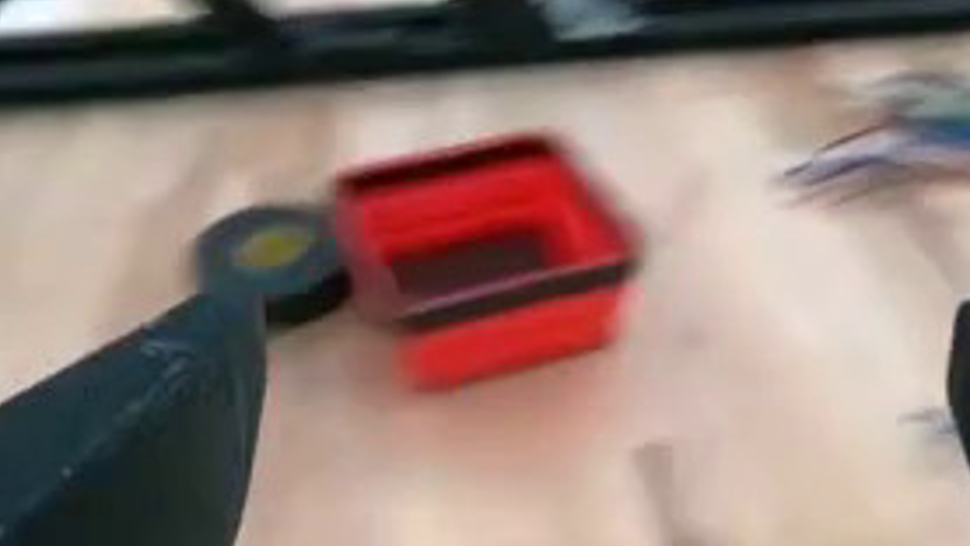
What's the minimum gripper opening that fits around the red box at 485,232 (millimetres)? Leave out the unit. 120
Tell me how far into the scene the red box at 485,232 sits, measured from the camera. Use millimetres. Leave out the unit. 550
